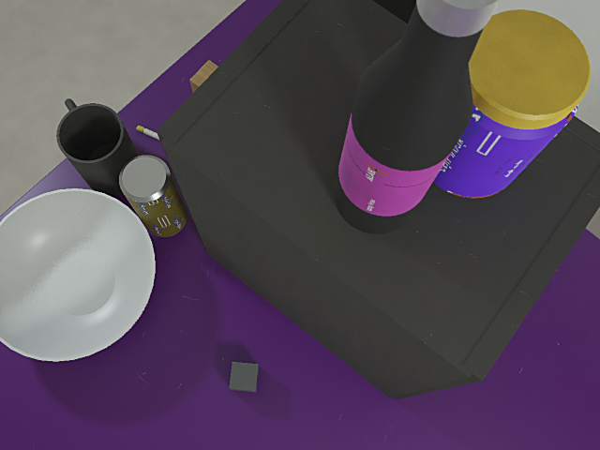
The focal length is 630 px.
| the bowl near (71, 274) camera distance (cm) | 74.4 |
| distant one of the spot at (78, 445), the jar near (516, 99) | spot at (78, 445) |
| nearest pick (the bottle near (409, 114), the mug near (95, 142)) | bottle |
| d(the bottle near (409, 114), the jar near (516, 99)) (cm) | 8.3 |
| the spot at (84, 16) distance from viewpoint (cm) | 167.9 |
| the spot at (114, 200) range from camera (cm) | 71.4 |
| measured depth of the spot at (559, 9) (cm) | 93.2 |
